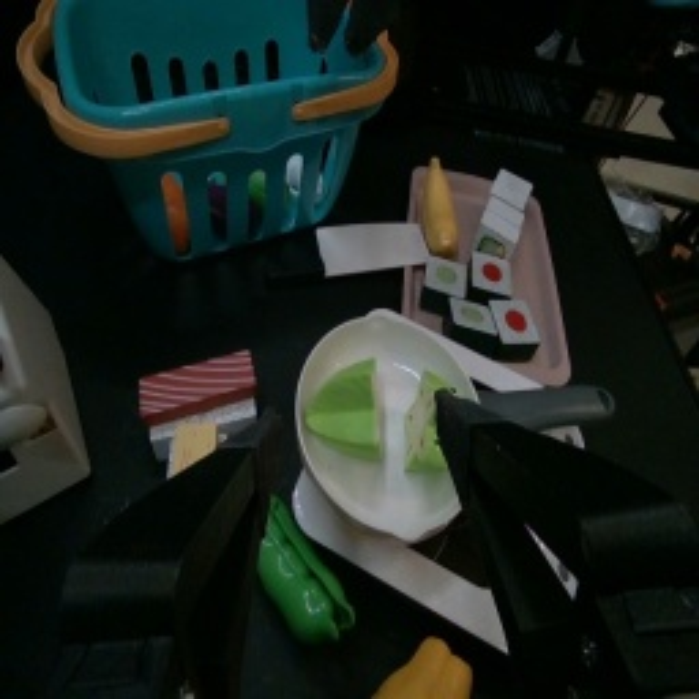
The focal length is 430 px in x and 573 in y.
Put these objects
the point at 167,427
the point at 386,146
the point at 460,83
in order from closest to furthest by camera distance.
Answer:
the point at 167,427, the point at 386,146, the point at 460,83

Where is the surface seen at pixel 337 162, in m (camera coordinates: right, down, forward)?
(-0.012, -0.128, 0.383)

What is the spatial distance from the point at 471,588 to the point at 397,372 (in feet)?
0.363

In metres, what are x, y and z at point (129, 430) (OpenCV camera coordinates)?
(-0.153, 0.040, 0.296)

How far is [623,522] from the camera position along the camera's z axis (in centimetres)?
7.3

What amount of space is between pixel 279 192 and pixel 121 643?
328 mm

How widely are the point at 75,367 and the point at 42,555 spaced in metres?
0.107

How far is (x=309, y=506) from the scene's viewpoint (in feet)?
0.824

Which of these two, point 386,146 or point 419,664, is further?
point 386,146

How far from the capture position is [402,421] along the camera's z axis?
0.282 meters

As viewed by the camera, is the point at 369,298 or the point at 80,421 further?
the point at 369,298

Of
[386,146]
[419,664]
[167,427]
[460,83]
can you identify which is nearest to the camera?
[419,664]

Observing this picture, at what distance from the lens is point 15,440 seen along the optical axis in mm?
228

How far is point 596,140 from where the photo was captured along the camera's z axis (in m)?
0.567

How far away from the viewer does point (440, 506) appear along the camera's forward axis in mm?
241

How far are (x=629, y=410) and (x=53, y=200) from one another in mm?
534

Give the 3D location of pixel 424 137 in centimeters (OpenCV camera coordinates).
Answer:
(9.1, -19.9, 52.6)

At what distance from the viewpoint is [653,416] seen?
0.355m

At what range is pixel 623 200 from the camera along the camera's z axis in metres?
0.742

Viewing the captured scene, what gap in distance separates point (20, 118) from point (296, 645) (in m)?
0.494

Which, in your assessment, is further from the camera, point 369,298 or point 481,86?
point 481,86

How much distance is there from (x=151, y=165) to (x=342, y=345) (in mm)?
166

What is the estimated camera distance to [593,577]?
71 millimetres
